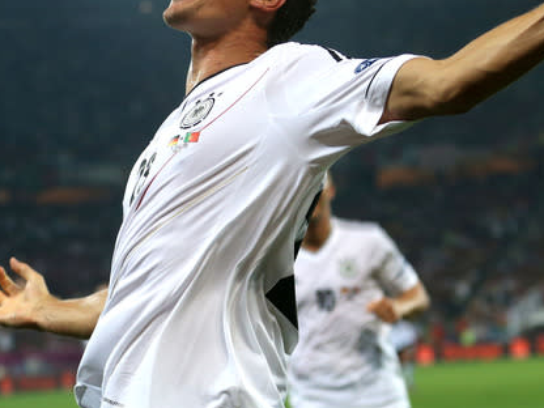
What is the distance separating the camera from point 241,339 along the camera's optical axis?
8.58 ft

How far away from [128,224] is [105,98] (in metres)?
43.5

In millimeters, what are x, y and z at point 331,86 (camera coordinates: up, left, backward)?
(266, -135, -2456)

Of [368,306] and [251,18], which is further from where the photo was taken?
[368,306]

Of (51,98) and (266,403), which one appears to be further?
(51,98)

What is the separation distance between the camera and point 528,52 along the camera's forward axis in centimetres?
214

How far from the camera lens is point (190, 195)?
2.62 meters

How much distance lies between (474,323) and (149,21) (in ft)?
58.2

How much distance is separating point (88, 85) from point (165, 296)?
143ft

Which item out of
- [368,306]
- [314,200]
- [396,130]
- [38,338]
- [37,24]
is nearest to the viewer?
[396,130]

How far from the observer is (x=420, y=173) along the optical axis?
4628cm

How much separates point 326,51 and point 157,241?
2.03 feet

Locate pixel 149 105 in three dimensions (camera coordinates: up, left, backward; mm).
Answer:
(4138, 5125, -45268)

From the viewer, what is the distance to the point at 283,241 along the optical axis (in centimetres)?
269

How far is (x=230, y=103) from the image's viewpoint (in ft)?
8.67

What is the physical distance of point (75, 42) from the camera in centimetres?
4393

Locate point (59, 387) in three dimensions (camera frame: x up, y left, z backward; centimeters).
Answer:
(-519, 600, -3063)

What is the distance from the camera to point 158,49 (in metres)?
45.0

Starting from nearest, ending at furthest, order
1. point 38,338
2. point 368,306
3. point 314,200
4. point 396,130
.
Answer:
point 396,130
point 314,200
point 368,306
point 38,338

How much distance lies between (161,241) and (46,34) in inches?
1662

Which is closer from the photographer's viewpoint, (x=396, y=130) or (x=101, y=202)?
(x=396, y=130)

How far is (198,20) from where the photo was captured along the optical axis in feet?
9.62

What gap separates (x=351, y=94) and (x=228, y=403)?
77 centimetres
